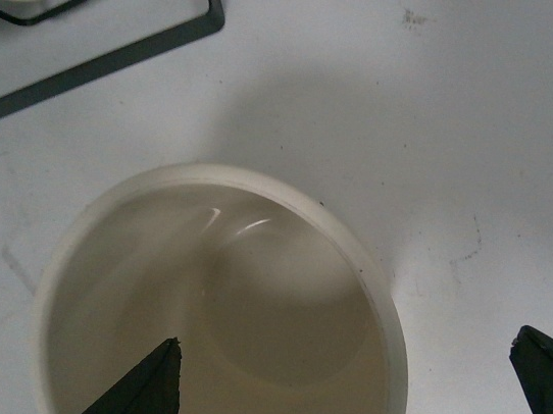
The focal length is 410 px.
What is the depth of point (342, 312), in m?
0.169
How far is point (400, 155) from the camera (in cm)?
16.3
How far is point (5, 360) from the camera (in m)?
0.208
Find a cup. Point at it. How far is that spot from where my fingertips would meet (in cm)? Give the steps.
Where the fingertips would meet: at (328, 340), depth ≈ 10.0 cm
Cup: at (215, 257), depth ≈ 17.8 cm
Ahead = object depth − fingertip depth = 17.8 − 10.0 = 7.8 cm
Right of the fingertips ≈ -4.3 cm
Down from the fingertips ≈ -1.9 cm
Straight-line distance = √(ahead² + right² + down²) = √(7.8² + (-4.3)² + (-1.9)²) = 9.1 cm
